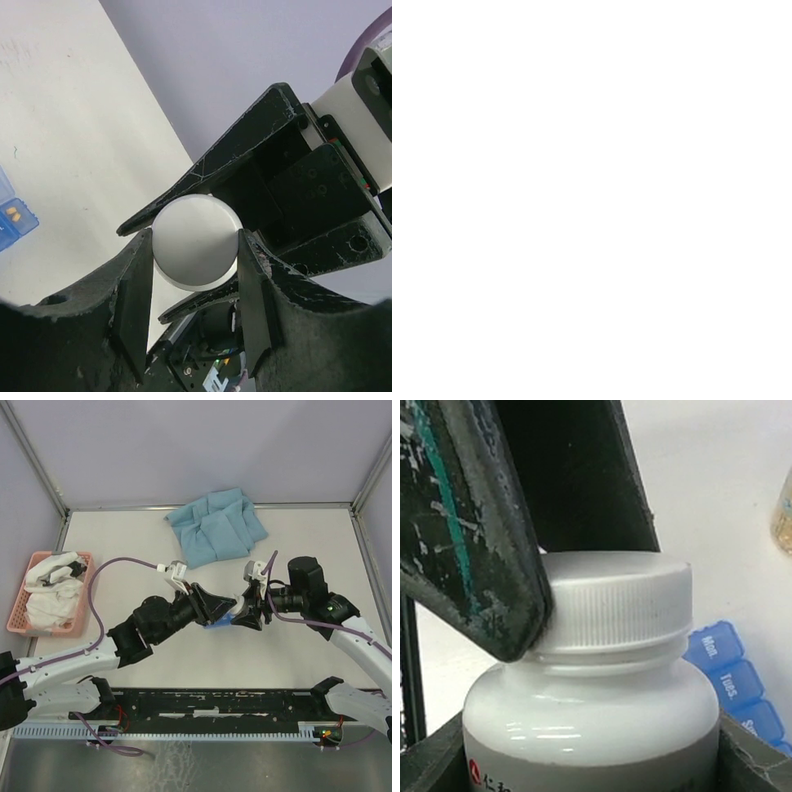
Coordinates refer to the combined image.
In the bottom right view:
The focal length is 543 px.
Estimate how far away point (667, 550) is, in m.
0.401
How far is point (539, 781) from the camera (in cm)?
8.8
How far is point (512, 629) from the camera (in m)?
0.082
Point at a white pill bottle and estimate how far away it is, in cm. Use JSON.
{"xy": [590, 767], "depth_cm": 8.7}
